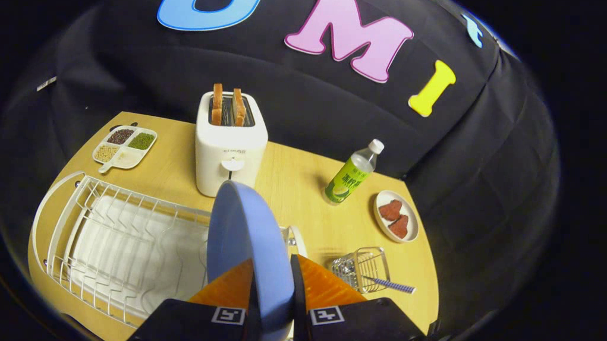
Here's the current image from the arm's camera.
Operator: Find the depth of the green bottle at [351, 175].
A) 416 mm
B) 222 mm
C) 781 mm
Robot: A
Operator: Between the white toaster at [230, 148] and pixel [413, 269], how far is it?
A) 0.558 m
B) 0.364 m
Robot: A
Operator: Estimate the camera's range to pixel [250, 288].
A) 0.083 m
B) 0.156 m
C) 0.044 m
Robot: A
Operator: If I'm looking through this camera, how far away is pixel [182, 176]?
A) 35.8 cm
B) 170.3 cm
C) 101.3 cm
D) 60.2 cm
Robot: A
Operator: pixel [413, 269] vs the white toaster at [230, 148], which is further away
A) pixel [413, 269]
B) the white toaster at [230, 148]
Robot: A
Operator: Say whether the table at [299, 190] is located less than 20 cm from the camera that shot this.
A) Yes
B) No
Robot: B
